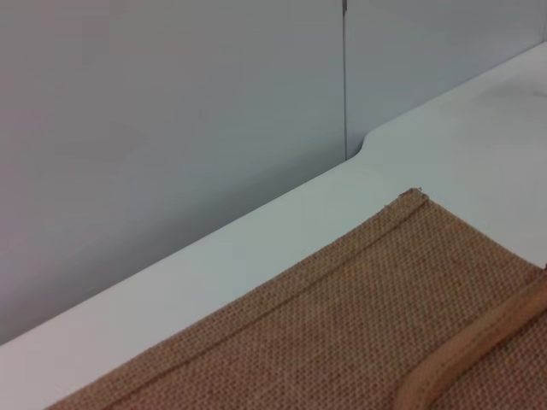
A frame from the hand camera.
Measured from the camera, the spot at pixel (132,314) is 12.4 inches away.
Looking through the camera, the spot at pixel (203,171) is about 14.8 inches away.
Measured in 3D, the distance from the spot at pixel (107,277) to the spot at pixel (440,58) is 15.3 inches.
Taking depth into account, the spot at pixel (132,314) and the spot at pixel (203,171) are 4.6 inches apart.
